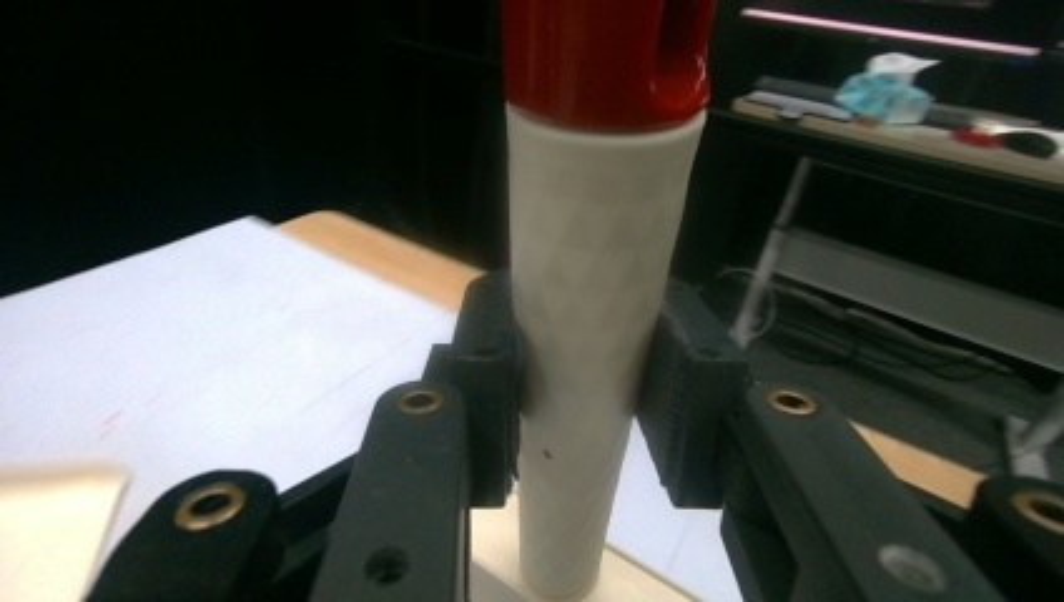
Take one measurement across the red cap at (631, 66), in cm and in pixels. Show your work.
Real size ≈ 2.3 cm
Opposite edges: (503, 66), (706, 66)
Size in pixels = 706 - 503 = 203 px
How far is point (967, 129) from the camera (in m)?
1.030
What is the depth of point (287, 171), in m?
1.301
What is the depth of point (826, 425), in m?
0.066
